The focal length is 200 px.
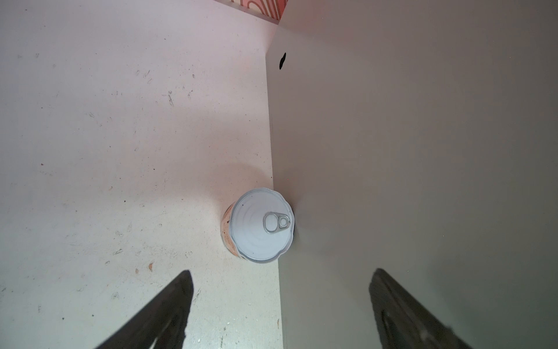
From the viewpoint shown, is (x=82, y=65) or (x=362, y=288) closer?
(x=362, y=288)

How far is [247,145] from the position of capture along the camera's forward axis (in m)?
0.298

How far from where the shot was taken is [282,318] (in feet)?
0.805

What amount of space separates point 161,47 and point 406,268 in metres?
0.377

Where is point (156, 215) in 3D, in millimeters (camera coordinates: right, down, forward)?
(-144, 48, 226)

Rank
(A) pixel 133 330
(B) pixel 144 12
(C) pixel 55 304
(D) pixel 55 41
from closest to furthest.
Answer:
1. (A) pixel 133 330
2. (C) pixel 55 304
3. (D) pixel 55 41
4. (B) pixel 144 12

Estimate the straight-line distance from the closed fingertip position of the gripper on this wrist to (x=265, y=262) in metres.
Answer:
0.113

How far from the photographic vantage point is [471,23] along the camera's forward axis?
0.095 metres

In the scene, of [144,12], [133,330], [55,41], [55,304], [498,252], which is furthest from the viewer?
[144,12]

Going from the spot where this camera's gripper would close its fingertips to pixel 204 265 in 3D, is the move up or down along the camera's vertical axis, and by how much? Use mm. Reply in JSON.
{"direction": "down", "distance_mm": 54}

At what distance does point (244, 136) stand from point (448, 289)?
267 mm

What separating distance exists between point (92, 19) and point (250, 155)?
0.266 meters

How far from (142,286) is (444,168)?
27.7cm

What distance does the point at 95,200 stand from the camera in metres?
0.208

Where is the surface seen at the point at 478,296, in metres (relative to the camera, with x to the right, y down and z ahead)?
(0.090, 0.053, 0.088)

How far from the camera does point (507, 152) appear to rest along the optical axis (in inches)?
3.25

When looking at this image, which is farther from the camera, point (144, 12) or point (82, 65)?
point (144, 12)

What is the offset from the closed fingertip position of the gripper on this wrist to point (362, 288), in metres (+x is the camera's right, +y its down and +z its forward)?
(0.061, 0.030, 0.050)

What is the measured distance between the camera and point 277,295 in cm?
25.4

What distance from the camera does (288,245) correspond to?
0.707 ft

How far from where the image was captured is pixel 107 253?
200 millimetres

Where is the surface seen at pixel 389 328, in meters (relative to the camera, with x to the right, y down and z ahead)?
(0.045, 0.061, 0.081)

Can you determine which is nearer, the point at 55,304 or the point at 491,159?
the point at 491,159

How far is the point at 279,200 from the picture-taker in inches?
8.86

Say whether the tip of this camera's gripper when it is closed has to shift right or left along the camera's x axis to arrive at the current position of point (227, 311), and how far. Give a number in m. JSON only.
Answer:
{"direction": "left", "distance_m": 0.061}

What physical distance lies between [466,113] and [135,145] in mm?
304

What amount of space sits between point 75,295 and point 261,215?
0.186 metres
